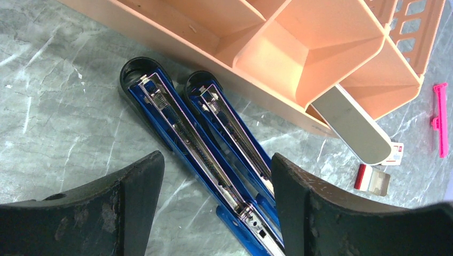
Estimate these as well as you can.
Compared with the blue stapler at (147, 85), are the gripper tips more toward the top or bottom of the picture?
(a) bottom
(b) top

(a) bottom

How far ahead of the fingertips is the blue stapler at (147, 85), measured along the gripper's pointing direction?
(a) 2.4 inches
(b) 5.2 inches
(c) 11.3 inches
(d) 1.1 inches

(d) 1.1 inches

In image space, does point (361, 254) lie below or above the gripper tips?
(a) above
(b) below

(b) below

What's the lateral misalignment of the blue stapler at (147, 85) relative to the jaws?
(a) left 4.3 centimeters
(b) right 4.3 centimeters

(a) left 4.3 centimeters

